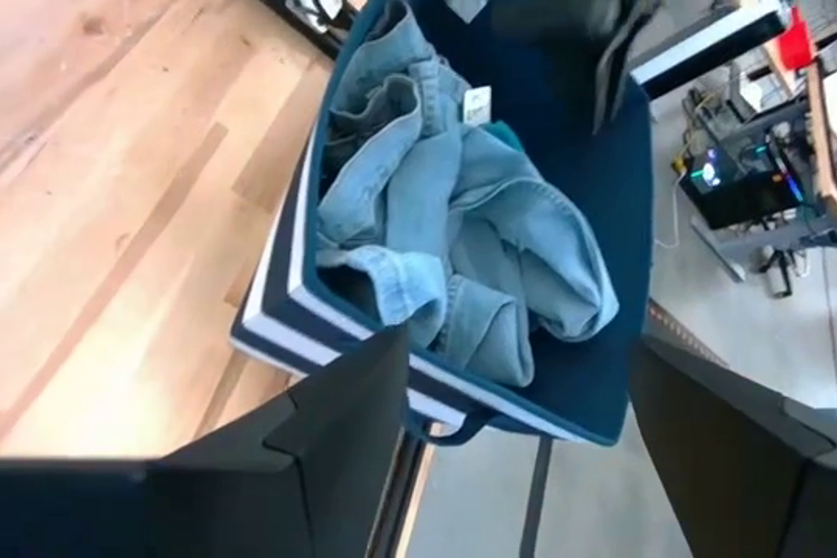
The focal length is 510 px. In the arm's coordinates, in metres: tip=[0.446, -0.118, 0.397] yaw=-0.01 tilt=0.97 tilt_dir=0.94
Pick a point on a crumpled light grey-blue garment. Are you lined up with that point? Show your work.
Crumpled light grey-blue garment: at (467, 233)
Spot straight below the gripper: (147, 444)
Gap right in the picture ≈ 0.178 m
Gap up in the picture ≈ 0.176 m
Picture right, in the arm's axes = (cos(yaw), sin(yaw)) = (cos(-0.01), sin(-0.01)) = (1.000, -0.010)
Picture up, in the arm's axes = (-sin(yaw), cos(yaw)) = (0.010, 1.000)
Move = gap right * picture right + gap up * picture up = 0.178 * (1.000, -0.010) + 0.176 * (0.010, 1.000) = (0.180, 0.174) m
New position = tip + move = (0.446, -0.118) + (0.180, 0.174) = (0.626, 0.056) m
Distance to move = sqrt(0.180^2 + 0.174^2) = 0.250 m
Lined up (within 0.02 m)? 0.250 >= 0.02, so no
